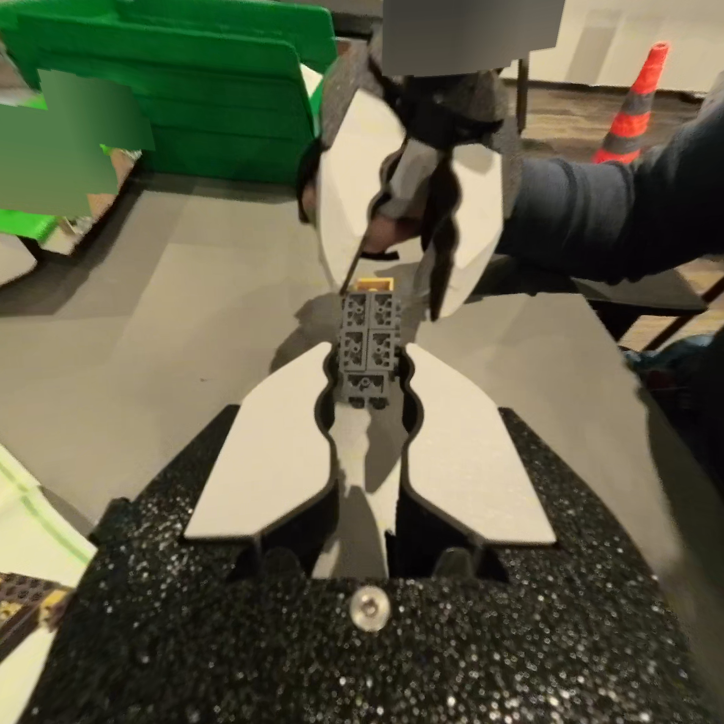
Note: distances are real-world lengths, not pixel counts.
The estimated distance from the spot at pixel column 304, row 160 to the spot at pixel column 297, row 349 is 12.5 cm.
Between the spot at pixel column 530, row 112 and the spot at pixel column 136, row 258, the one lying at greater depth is the spot at pixel column 530, row 112.
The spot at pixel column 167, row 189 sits 39.0 cm from the camera.
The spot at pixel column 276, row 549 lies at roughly 5.9 cm from the camera.
